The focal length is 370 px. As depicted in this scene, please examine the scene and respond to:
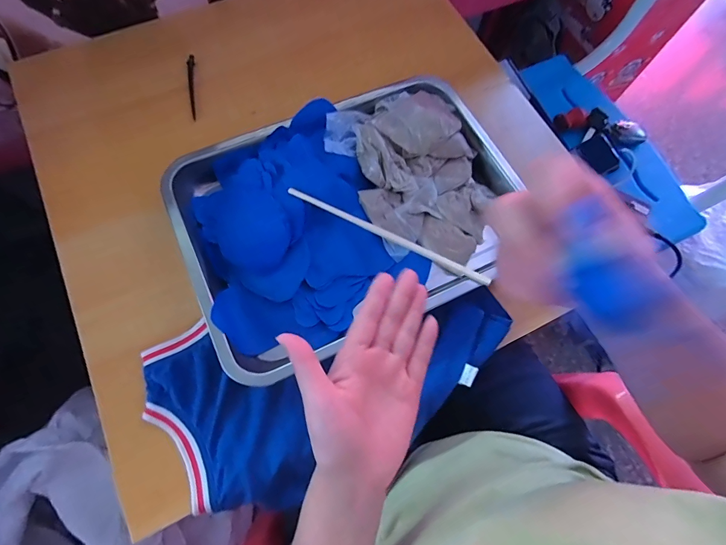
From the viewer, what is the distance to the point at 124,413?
0.356 metres

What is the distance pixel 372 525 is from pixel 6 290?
102.7 cm

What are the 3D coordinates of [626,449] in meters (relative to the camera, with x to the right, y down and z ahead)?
(0.291, 0.196, 0.411)

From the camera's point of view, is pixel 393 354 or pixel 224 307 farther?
pixel 224 307

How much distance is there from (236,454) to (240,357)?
89mm

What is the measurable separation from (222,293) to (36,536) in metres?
0.492

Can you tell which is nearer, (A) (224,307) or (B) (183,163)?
(A) (224,307)

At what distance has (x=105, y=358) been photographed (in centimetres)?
37.1

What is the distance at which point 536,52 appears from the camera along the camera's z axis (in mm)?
1065

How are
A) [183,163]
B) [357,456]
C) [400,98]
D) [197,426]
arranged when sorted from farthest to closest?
[400,98] → [183,163] → [197,426] → [357,456]

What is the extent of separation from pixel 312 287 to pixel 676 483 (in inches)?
16.82

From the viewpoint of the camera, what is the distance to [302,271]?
14.66 inches

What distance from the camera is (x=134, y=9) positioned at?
54.1 cm

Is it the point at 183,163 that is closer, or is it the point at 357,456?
the point at 357,456

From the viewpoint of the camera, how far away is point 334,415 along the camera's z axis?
24.1 cm

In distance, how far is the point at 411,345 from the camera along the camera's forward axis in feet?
0.946

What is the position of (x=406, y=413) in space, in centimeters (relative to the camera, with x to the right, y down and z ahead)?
(3.2, 10.3, 27.3)

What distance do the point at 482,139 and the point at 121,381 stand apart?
0.463 meters

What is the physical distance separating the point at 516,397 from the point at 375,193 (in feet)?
0.933

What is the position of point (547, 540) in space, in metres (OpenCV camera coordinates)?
(0.104, 0.151, 0.209)

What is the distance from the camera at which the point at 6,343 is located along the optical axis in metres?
0.843

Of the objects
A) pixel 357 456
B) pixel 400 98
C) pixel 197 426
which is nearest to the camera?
pixel 357 456

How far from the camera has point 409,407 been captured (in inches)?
10.83
